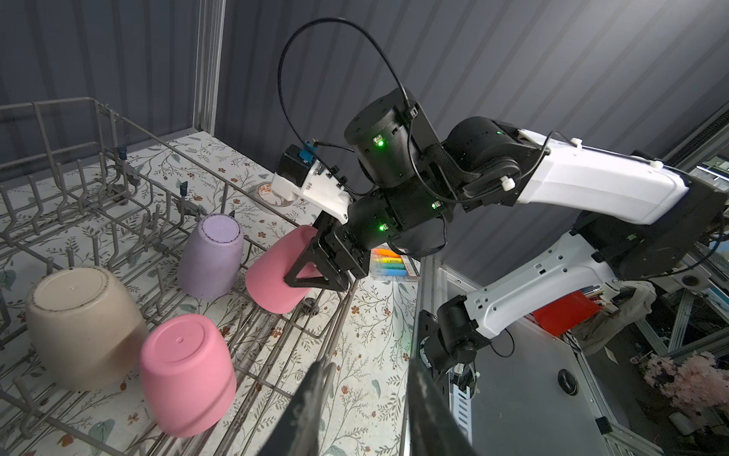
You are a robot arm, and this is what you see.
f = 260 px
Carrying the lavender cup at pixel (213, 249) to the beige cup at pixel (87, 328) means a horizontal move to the left in the frame.
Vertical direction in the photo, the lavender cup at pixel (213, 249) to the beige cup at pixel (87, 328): down.
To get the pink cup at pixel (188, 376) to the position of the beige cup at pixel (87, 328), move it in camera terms 3.3 in left, 1.6 in up and 0.1 in back.
